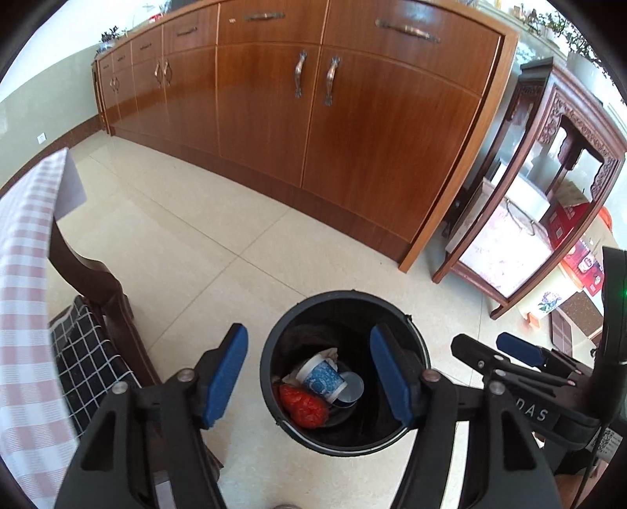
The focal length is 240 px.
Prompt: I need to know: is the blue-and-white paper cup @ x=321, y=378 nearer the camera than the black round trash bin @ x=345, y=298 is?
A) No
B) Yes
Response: A)

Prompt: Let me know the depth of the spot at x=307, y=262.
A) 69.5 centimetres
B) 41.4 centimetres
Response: A)

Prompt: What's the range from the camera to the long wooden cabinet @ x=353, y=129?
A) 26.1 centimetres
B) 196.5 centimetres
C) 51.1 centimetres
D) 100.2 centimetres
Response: C)

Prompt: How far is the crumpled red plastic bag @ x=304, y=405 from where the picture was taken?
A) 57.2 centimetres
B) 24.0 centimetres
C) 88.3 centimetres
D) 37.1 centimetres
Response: D)

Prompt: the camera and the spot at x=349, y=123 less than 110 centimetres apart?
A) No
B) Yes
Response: B)

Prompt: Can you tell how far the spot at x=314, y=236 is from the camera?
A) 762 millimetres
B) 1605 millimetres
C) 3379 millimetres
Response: A)

